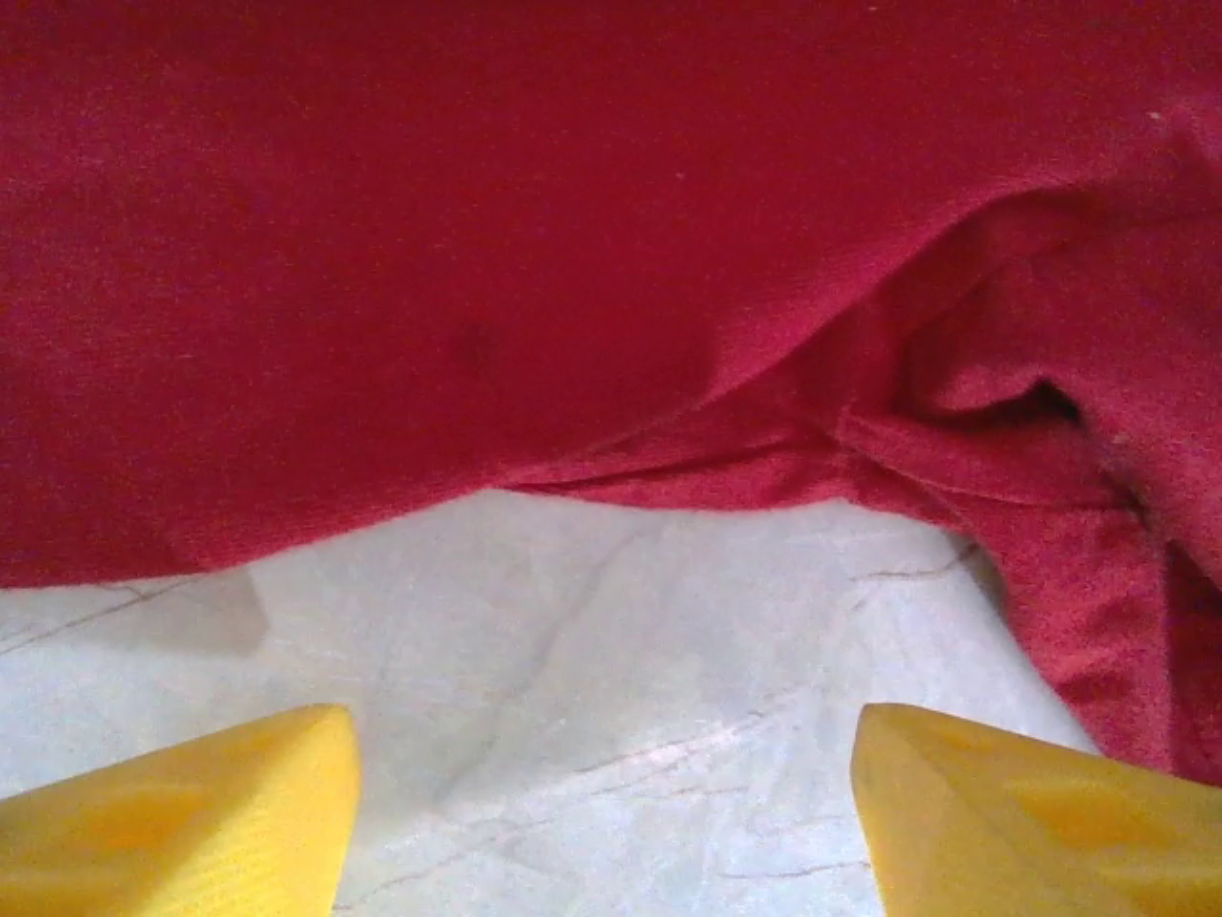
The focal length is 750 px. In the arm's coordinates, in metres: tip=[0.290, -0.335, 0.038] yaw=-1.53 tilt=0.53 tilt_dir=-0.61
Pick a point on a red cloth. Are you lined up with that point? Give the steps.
Red cloth: pixel (367, 262)
Where the gripper would land: (566, 699)
Gap right in the image ≈ -0.027 m
Gap up in the image ≈ 0.060 m
Image right, in the arm's axes = (cos(yaw), sin(yaw)) = (cos(-1.53), sin(-1.53)) = (0.041, -0.999)
Image up, in the arm's axes = (-sin(yaw), cos(yaw)) = (0.999, 0.041)
Move = gap right · image right + gap up · image up = -0.027 · (0.041, -0.999) + 0.060 · (0.999, 0.041) = (0.059, 0.029) m
New position = tip + move = (0.290, -0.335) + (0.059, 0.029) = (0.349, -0.306) m
Distance to move = √(0.059² + 0.029²) = 0.066 m
Lined up (within 0.02 m)? 0.066 ≥ 0.02, so no
